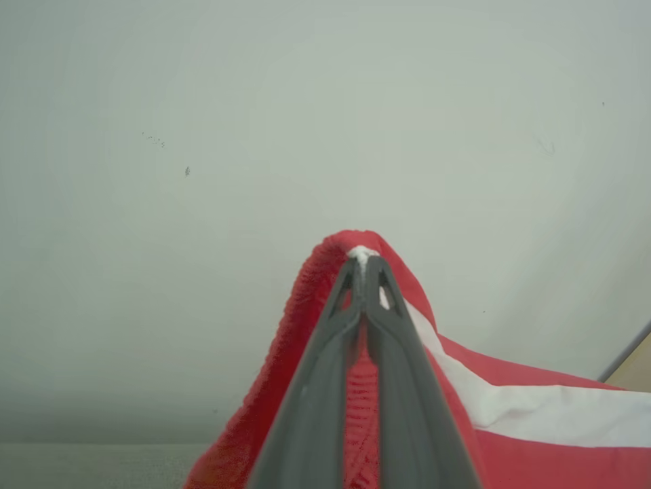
The depth of the pale wall at (194, 136) is 33.4 centimeters.
Of pixel (613, 233) and pixel (145, 393), the camera is closer to pixel (145, 393).
Between pixel (420, 87) and pixel (454, 223), the one closer to the camera is pixel (420, 87).
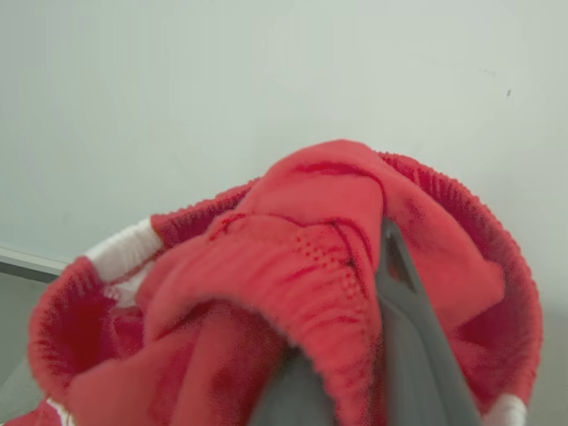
The depth of pixel (501, 0) is 39.0 centimeters.
Of pixel (10, 398) and pixel (157, 195), the camera is closer to pixel (10, 398).
Between pixel (229, 172) and pixel (467, 33), the one closer to the camera is pixel (467, 33).
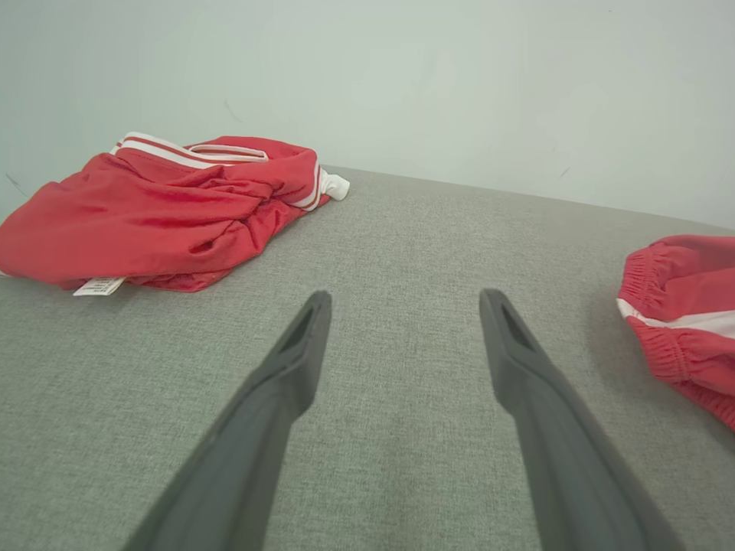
The depth of pixel (174, 412) is 19.4 centimeters.
Of pixel (383, 182) and pixel (541, 125), the camera is closer to pixel (383, 182).
Between pixel (588, 454) and pixel (164, 454), the one closer to the camera is pixel (588, 454).
